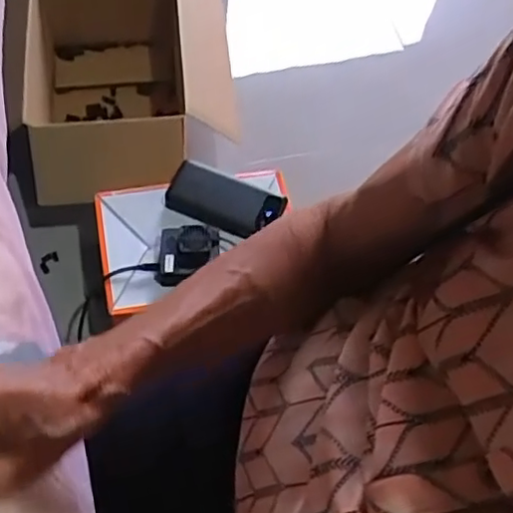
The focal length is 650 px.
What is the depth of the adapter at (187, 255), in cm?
84.4
